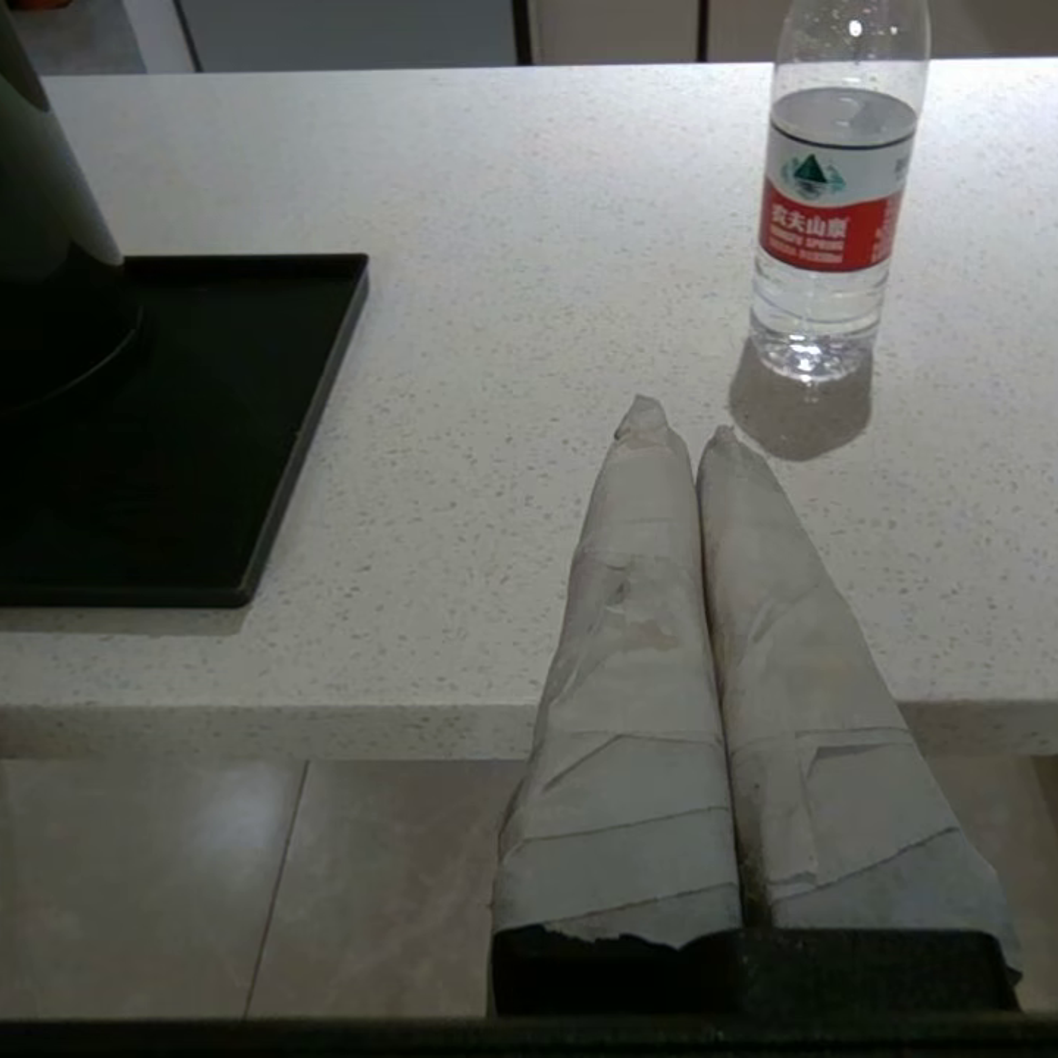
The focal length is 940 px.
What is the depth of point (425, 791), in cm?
120.1
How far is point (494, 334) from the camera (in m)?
0.491
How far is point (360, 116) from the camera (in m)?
0.681
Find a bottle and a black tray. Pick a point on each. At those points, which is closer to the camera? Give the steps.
Bottle: at (858, 41), depth ≈ 35.8 cm
Black tray: at (108, 504), depth ≈ 40.9 cm
Depths: 35.8 < 40.9
Answer: bottle
